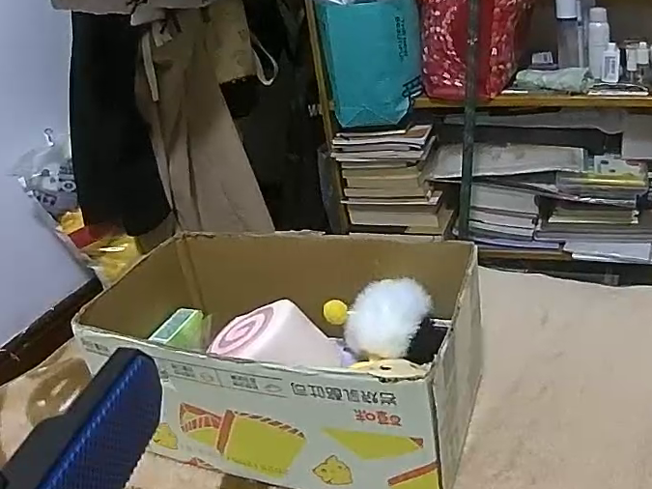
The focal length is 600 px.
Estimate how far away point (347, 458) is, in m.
0.305
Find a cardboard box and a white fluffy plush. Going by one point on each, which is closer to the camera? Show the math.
Cardboard box: pixel (354, 435), depth ~ 29.6 cm
White fluffy plush: pixel (385, 317), depth ~ 36.5 cm
Compare the depths: 29.6 < 36.5
Answer: cardboard box
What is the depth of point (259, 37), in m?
1.230
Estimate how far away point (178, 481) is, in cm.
34.5
